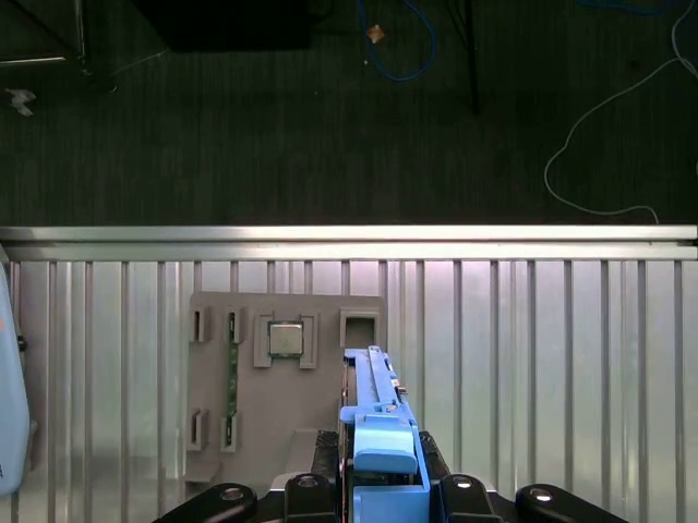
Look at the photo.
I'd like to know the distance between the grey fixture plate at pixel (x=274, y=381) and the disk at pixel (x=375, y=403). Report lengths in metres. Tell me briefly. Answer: Approximately 0.31 meters.
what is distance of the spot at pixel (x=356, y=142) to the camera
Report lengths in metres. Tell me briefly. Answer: Somewhere near 1.28 meters.
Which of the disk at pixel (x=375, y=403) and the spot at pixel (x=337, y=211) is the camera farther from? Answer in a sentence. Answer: The spot at pixel (x=337, y=211) is the more distant one.
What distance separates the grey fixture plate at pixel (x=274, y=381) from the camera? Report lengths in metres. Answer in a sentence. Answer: It's roughly 0.45 meters from the lens.
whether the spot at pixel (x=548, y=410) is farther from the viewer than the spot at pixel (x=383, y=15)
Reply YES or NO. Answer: NO.
